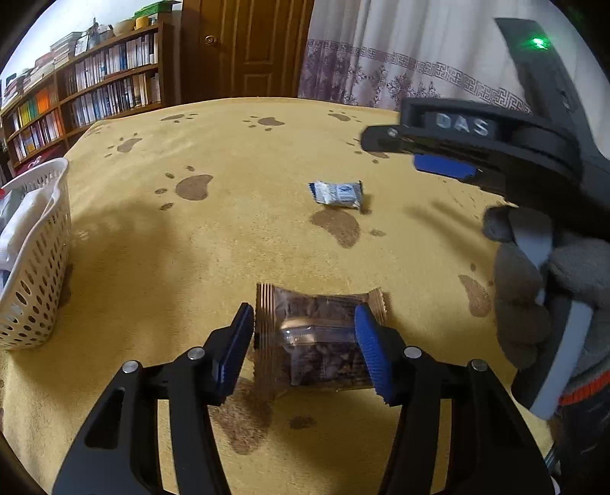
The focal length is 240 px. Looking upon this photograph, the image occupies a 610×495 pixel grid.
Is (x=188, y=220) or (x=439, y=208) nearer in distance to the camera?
(x=188, y=220)

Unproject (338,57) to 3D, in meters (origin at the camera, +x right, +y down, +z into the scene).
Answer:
(0.186, -0.999, 0.907)

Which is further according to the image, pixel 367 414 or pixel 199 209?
pixel 199 209

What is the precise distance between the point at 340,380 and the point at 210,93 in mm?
1693

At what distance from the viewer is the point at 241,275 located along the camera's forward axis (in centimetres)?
15.3

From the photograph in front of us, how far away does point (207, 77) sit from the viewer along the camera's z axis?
3.681 feet

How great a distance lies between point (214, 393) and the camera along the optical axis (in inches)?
2.39

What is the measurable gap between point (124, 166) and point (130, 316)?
202 mm

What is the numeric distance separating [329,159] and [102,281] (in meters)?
0.267

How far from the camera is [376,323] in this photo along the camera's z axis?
96mm

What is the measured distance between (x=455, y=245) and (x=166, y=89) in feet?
5.133

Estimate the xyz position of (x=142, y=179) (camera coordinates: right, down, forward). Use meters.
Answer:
(-0.171, -0.075, 0.200)

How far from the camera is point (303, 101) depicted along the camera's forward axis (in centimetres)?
42.3

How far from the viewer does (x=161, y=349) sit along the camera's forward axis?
11.0cm

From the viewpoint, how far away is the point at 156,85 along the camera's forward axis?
0.903 m

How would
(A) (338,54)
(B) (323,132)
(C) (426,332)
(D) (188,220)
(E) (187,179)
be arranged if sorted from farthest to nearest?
1. (A) (338,54)
2. (B) (323,132)
3. (E) (187,179)
4. (D) (188,220)
5. (C) (426,332)

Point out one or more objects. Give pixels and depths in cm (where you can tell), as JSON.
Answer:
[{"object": "white perforated basket", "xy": [34, 274]}, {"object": "brown snack packet", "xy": [317, 335], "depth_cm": 11.5}, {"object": "candy", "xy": [337, 193], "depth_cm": 20.3}, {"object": "yellow paw-print cloth", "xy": [229, 236], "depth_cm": 17.2}]

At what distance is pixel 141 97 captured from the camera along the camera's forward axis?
3.045ft
